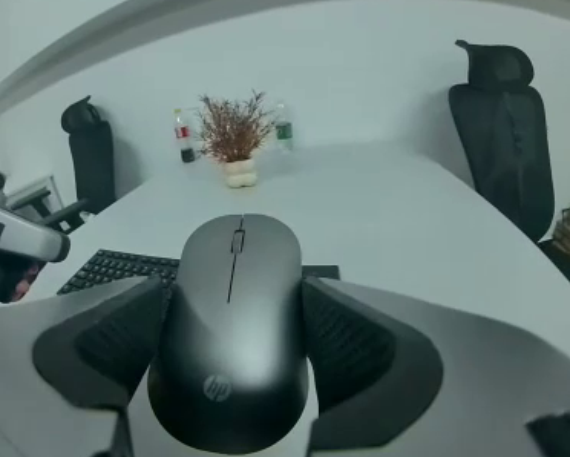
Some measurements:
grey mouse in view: true
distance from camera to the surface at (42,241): 11.7 centimeters
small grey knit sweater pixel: not in view
